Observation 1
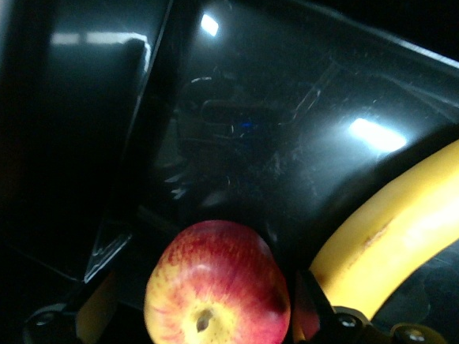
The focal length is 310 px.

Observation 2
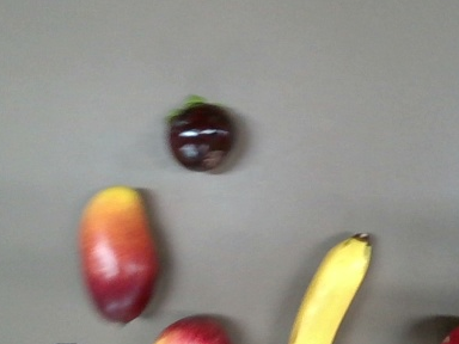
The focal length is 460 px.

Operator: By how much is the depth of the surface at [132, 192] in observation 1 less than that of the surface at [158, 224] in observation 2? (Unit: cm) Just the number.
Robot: 24.6
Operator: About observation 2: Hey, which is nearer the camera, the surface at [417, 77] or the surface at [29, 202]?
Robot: surface at [417, 77]
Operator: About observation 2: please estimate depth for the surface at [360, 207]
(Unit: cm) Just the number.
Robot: 40.1
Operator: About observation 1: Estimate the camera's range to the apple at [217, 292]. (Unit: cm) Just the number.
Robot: 13.0
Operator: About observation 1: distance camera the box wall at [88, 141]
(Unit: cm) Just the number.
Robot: 15.0
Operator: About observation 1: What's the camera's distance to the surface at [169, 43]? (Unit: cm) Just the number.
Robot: 17.3
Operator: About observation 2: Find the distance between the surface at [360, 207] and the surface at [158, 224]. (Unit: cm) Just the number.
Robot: 18.6
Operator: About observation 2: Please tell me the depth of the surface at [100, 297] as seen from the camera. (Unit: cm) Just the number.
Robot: 39.7
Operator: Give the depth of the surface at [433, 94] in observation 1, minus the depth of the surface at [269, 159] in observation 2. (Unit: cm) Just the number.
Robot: -25.4
